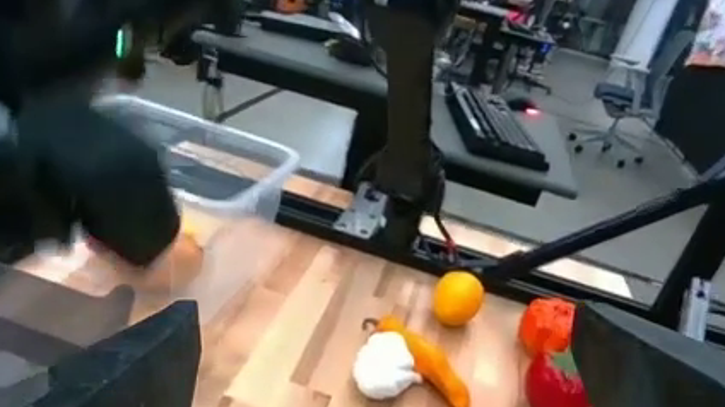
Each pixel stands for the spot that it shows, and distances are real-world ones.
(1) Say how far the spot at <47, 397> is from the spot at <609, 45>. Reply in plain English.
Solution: 602.1 cm
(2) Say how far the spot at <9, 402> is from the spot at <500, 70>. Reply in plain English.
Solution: 443.9 cm
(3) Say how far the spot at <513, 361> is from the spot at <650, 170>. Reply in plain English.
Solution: 472.1 cm
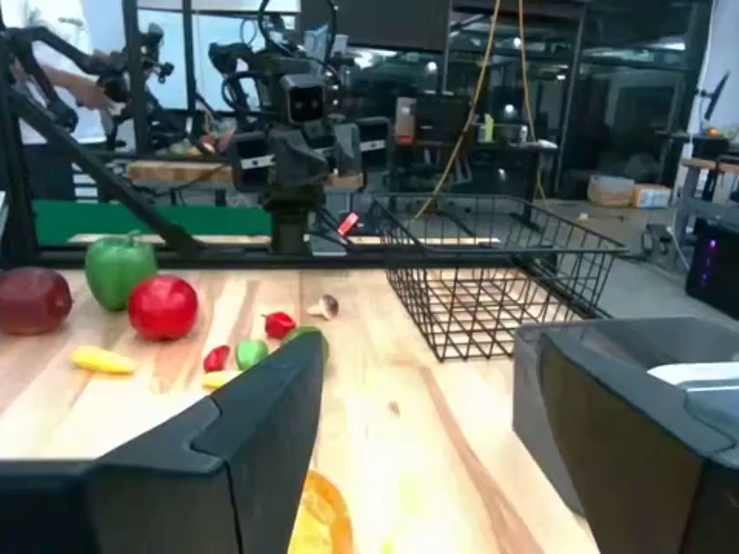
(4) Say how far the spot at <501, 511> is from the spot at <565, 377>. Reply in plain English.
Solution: 26.9 cm
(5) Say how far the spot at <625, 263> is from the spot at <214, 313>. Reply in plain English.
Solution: 383.9 cm
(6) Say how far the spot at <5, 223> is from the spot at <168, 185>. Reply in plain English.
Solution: 106.5 cm
